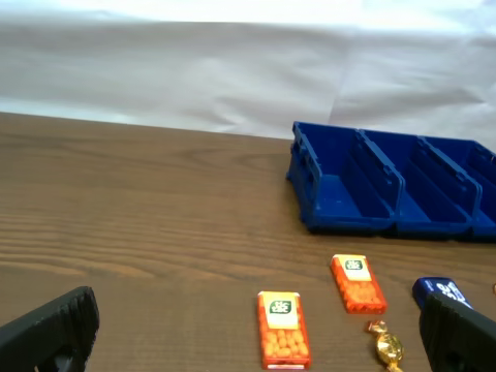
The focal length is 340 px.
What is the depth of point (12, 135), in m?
0.506
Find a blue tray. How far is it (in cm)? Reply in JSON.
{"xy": [391, 182], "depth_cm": 38.9}
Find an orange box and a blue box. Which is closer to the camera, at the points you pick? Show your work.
Orange box: pixel (285, 345), depth ≈ 25.9 cm
Blue box: pixel (430, 284), depth ≈ 32.4 cm
Depths: 25.9 < 32.4
Closer to the camera: orange box
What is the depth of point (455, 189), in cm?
41.9
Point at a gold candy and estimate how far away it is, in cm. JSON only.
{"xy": [389, 345], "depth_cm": 27.3}
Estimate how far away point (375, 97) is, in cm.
60.1
